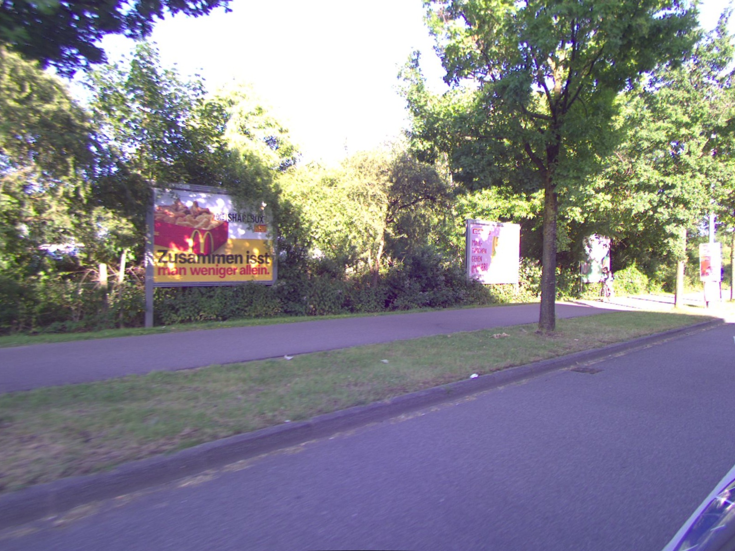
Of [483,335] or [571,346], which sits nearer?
[571,346]

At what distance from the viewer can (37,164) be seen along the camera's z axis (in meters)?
9.94

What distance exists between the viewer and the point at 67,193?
425 inches

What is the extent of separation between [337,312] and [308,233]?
102 inches

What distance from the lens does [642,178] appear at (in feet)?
52.6

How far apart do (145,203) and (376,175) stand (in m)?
7.25

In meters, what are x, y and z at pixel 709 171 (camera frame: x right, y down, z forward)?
(11.33, -3.33, 15.19)

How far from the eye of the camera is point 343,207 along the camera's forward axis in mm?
14308

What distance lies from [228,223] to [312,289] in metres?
3.22

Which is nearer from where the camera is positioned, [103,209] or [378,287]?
[103,209]

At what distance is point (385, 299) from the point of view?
66.6 feet

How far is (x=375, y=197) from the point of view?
15.7 meters

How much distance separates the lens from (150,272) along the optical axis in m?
12.4

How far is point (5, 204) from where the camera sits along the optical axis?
410 inches

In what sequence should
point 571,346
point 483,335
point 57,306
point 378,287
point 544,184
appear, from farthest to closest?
point 378,287, point 57,306, point 544,184, point 483,335, point 571,346

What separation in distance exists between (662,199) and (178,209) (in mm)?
15199

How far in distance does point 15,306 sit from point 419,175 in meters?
11.4

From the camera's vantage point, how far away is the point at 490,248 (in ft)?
70.4

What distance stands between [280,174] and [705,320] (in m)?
13.9

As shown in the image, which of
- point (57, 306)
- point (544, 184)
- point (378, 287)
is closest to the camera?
point (544, 184)

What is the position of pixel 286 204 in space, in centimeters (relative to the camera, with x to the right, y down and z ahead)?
(-247, -211, 1393)

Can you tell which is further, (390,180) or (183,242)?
(390,180)

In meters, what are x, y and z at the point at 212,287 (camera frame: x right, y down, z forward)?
(-4.65, 0.33, 13.65)
